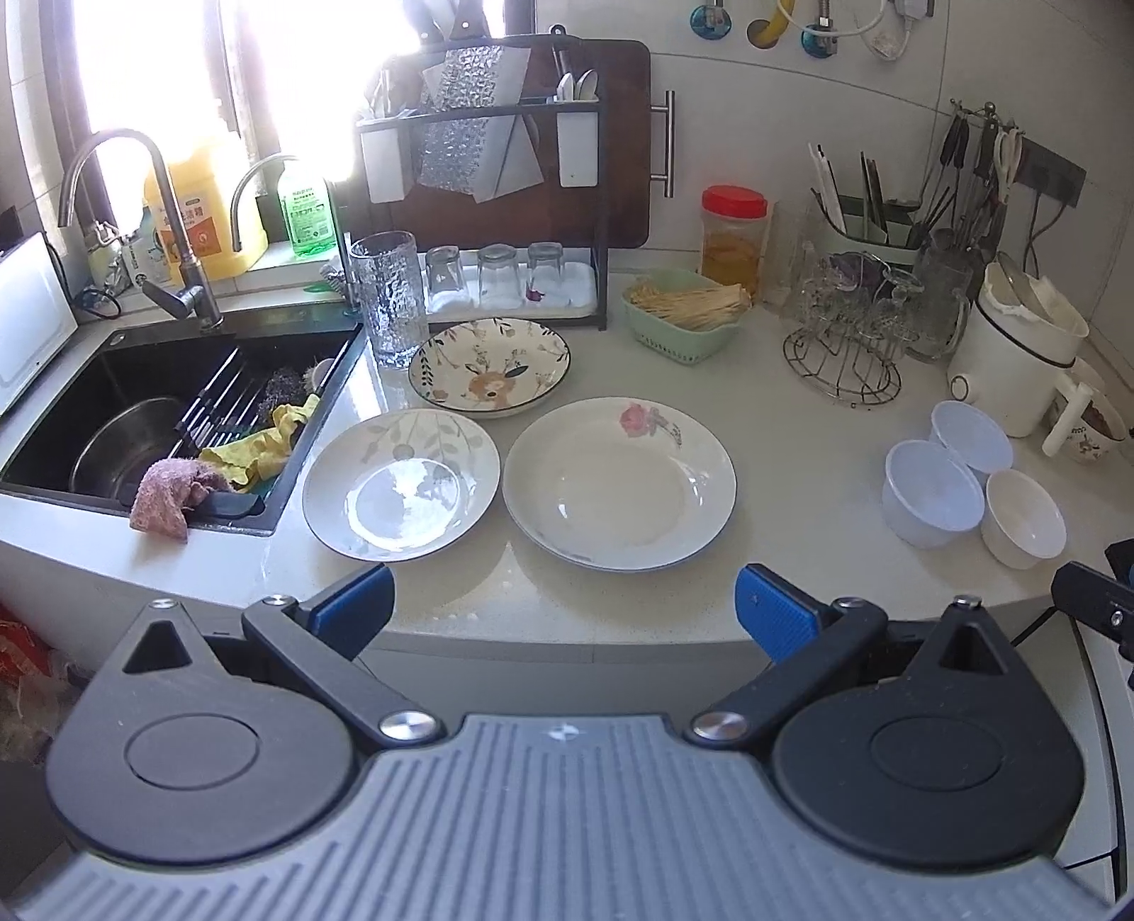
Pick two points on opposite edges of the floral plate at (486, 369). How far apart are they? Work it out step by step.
Real span ≈ 18.5 cm
Edges: (408, 372), (569, 364)
Apparent span = √((569 - 408)² + (372 - 364)²) = 161 px
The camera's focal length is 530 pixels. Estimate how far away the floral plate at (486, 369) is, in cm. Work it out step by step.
Distance from the camera = focal length · real span / apparent span = 530 · 18.5 / 161 = 60.9 cm
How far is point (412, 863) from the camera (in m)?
0.037
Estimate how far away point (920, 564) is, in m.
0.411
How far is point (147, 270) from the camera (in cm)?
81.4
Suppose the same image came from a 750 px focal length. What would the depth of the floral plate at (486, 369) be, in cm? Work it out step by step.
Distance from the camera = focal length · real span / apparent span = 750 · 18.5 / 161 = 86.2 cm
